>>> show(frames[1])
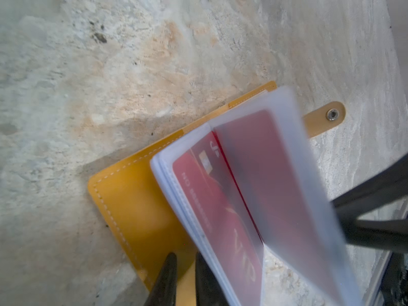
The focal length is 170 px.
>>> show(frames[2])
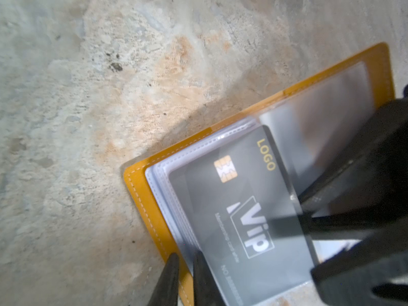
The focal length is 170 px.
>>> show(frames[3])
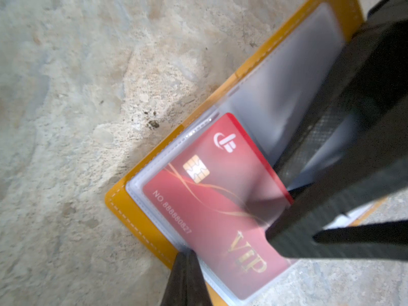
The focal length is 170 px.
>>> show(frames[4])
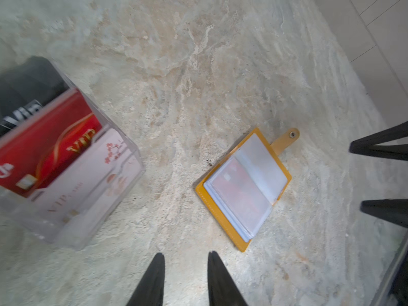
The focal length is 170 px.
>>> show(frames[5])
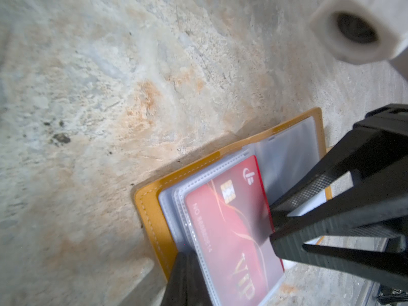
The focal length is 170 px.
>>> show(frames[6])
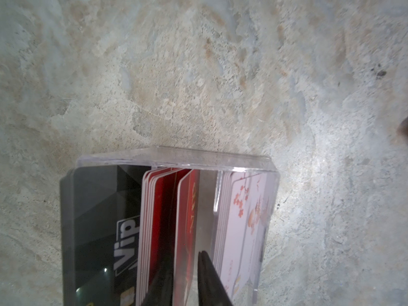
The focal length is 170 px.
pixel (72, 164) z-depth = 13 centimeters.
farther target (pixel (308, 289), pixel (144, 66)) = Pixel (308, 289).
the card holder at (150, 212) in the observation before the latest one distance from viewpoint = 8 centimeters.
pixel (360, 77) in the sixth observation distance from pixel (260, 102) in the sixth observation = 7 centimeters.
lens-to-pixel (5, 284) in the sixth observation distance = 14 centimeters.
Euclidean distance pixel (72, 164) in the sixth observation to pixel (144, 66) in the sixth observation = 9 centimeters.
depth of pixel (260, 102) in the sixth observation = 14 centimeters.
